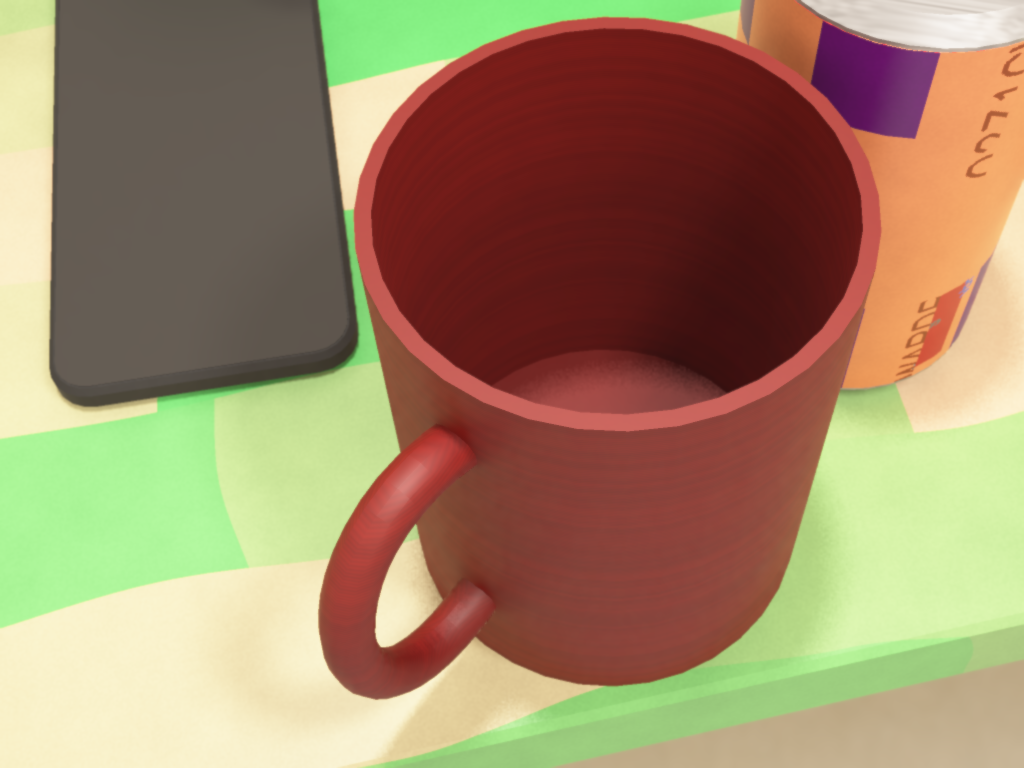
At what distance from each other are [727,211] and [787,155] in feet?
0.097

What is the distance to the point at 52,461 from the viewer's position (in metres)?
0.349

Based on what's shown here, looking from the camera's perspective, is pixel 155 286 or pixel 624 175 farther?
pixel 155 286

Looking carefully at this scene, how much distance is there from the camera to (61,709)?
1.036 ft

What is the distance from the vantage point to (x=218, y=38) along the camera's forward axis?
41.2cm

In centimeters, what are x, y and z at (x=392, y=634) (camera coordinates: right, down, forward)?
(-2.7, 5.6, 32.2)

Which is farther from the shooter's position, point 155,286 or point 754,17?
point 155,286

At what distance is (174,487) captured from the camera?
34.4 cm

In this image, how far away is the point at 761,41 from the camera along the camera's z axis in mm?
276

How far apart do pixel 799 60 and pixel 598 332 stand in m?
0.100

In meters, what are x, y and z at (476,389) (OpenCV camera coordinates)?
(-0.006, 0.001, 0.223)

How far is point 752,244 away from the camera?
296 millimetres

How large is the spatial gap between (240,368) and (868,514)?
0.155 meters

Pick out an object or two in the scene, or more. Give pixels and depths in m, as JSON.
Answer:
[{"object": "mug", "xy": [608, 294], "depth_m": 0.335}]

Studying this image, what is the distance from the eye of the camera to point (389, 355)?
0.792 ft

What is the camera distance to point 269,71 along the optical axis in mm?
404

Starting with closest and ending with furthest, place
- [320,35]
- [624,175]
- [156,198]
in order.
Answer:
[624,175] < [156,198] < [320,35]

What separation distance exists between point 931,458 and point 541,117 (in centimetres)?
13.1
